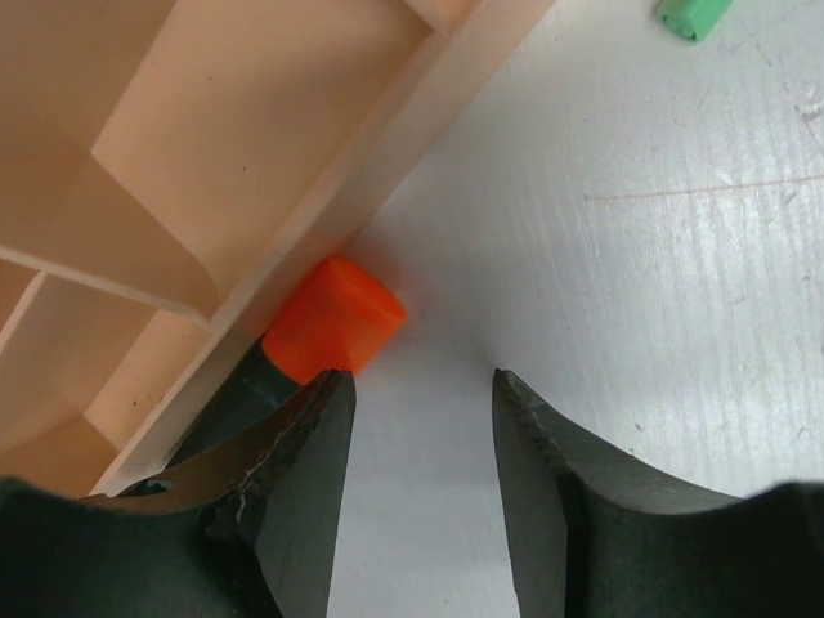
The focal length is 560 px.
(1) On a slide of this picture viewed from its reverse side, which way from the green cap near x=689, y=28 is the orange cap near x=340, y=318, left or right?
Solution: right
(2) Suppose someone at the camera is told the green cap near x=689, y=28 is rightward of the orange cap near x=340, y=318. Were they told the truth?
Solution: yes
